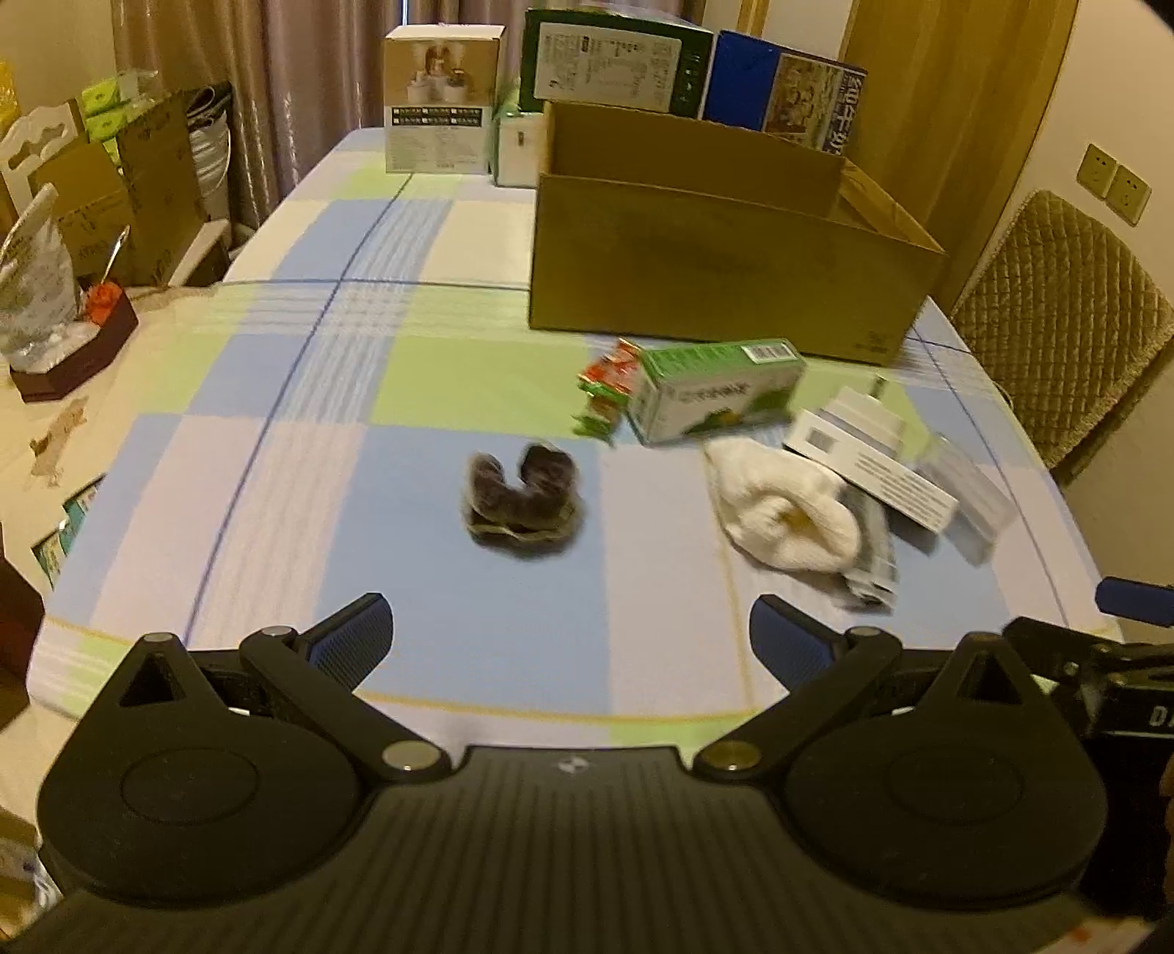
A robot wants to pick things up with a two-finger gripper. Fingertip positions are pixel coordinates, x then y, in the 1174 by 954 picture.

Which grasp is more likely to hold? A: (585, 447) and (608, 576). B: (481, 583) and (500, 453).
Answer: B

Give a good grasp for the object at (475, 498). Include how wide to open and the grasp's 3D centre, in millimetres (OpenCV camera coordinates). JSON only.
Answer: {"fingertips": [[448, 503], [591, 512]], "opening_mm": 78, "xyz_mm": [-29, 22, 295]}

